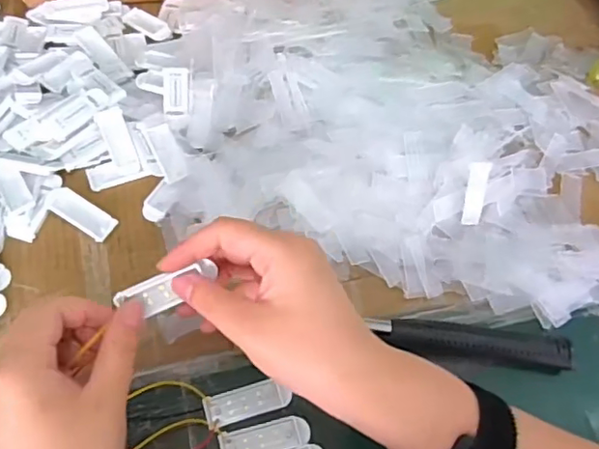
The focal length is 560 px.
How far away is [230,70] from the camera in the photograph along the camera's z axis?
1.531 feet

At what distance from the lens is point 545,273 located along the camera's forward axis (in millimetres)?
427

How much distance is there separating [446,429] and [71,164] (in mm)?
337

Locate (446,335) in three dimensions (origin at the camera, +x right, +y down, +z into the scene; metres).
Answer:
(0.106, 0.080, 0.413)

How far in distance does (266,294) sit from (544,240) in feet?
0.838

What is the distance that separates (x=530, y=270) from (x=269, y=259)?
0.232 m

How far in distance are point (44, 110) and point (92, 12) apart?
0.146 m

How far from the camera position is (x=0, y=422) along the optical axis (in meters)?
0.258

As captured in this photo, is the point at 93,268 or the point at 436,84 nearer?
the point at 93,268

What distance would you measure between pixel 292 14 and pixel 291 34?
0.051 meters

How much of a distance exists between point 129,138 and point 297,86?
0.142 meters

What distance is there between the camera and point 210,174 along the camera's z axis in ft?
1.421

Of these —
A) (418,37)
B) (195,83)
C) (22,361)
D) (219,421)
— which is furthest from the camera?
(418,37)

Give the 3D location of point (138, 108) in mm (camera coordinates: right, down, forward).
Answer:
(-136, -98, 471)

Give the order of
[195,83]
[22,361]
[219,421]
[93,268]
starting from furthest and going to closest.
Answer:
1. [195,83]
2. [93,268]
3. [219,421]
4. [22,361]

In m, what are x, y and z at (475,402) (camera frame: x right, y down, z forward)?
(0.088, 0.089, 0.288)

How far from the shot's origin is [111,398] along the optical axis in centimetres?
27.8

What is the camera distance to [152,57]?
510 mm

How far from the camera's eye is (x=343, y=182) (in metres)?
0.416

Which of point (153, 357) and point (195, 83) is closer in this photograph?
point (153, 357)

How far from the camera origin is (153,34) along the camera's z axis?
533mm

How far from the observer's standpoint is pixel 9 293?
39.7 cm

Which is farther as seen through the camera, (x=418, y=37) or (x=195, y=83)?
(x=418, y=37)
